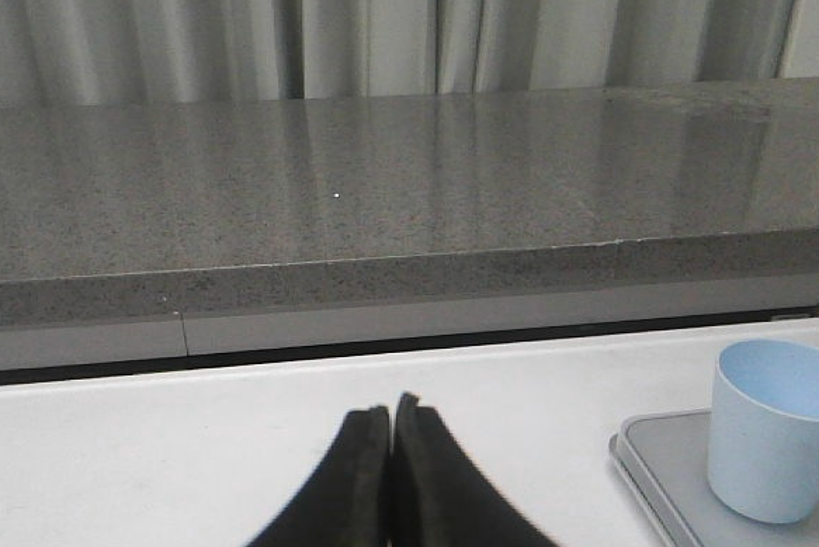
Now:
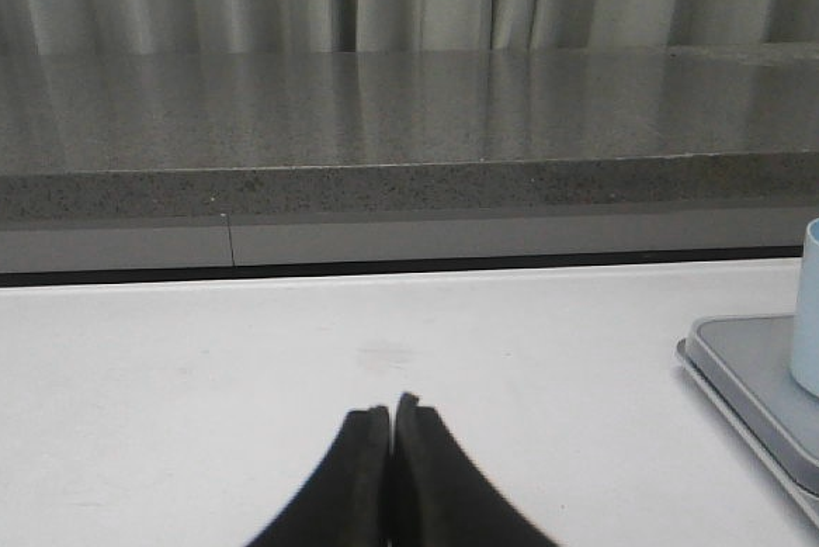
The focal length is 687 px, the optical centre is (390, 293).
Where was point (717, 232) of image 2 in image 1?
[647, 305]
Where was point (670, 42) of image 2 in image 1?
[608, 83]
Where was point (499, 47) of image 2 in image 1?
[444, 90]
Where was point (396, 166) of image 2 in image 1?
[344, 261]
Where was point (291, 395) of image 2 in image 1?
[247, 510]
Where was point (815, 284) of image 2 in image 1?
[725, 412]
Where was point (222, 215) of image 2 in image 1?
[175, 313]
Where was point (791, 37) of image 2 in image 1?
[722, 75]
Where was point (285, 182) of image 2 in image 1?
[236, 280]
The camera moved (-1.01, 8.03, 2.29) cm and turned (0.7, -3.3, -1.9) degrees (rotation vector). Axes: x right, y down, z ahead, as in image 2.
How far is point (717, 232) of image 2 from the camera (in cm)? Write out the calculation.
In image 1: (647, 305)
Lens distortion: small
With the camera's turn undone = (647, 305) rotated by (-0.7, 3.3, 1.9) degrees = (693, 323)
Shift in y = 323 − 232 = 91 px
Pixels from centre = 323 − 293 = 30 px
Depth = (focal length × move down − pixels from centre × move ahead) / shift = (687 × 8.03 − 30 × 2.29) / 91 = (5516.61 − 68.7) / 91 = 5447.91 / 91 = 59.9 cm
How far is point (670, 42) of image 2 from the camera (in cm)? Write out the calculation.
In image 1: (608, 83)
Lens distortion: small
With the camera's turn undone = (608, 83) rotated by (-0.7, 3.3, 1.9) degrees = (658, 96)
Shift in y = 96 − 42 = 54 px
Pixels from centre = 96 − 293 = -197 px
Depth = (focal length × move down − pixels from centre × move ahead) / shift = (687 × 8.03 − (-197) × 2.29) / 54 = (5516.61 − (-451.13)) / 54 = 5967.74 / 54 = 110.5 cm
